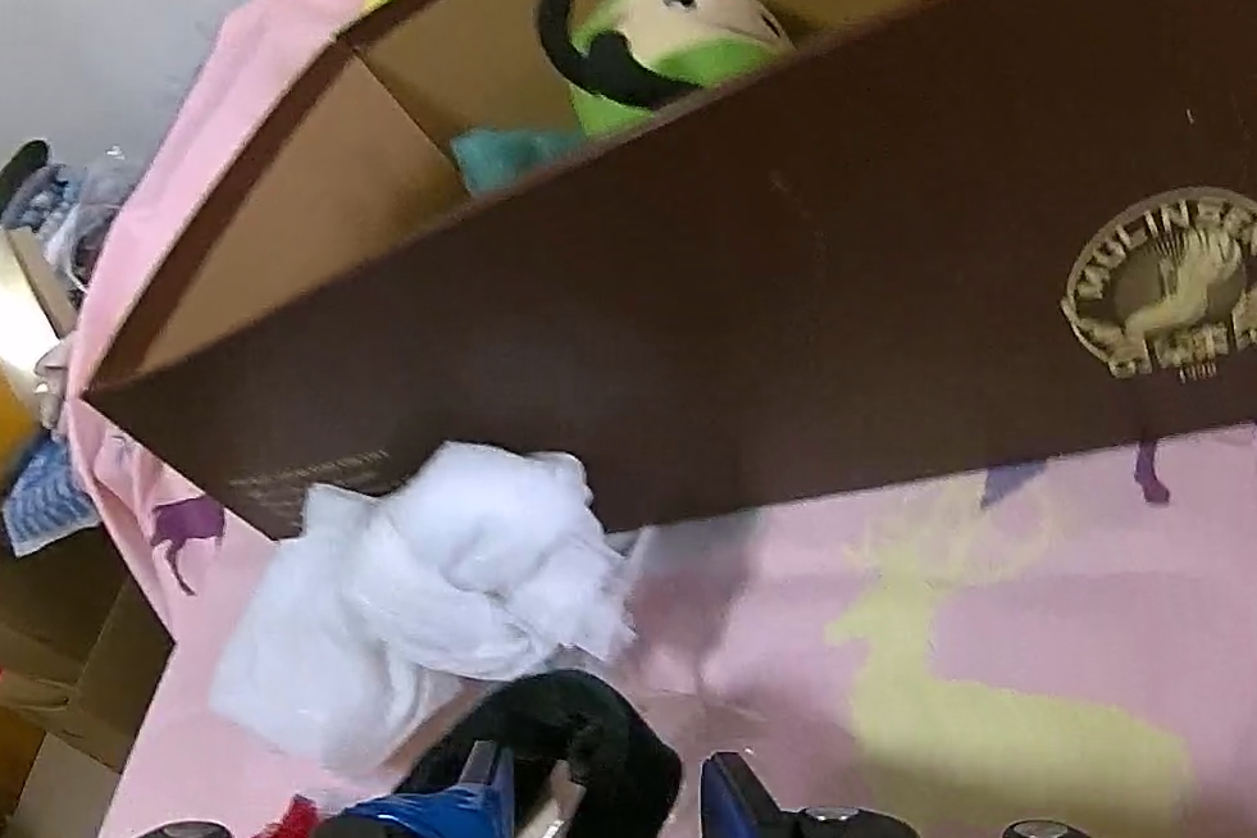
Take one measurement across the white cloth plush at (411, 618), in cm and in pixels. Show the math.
Real span ≈ 5.5 cm
Endpoints: (354, 493), (448, 698)
Span in the image = √((448 − 354)² + (698 − 493)²) = 226 px
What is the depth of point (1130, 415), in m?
0.17
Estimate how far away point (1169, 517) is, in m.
0.17
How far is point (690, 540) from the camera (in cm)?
23.9
